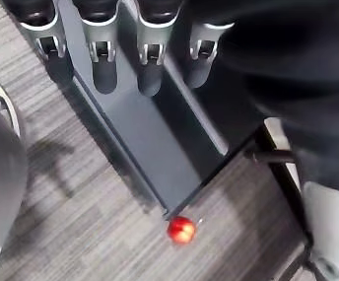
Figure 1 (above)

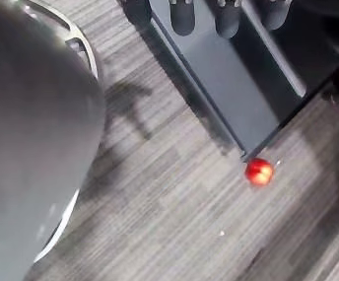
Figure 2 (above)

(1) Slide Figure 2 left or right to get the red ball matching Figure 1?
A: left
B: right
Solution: A: left
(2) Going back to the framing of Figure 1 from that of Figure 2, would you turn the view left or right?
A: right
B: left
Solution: A: right
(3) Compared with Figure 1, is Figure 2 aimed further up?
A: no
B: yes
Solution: A: no
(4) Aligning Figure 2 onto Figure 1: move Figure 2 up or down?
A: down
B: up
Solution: A: down
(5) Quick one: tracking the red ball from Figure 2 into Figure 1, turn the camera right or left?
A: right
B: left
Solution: B: left
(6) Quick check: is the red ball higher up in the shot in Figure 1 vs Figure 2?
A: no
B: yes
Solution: A: no
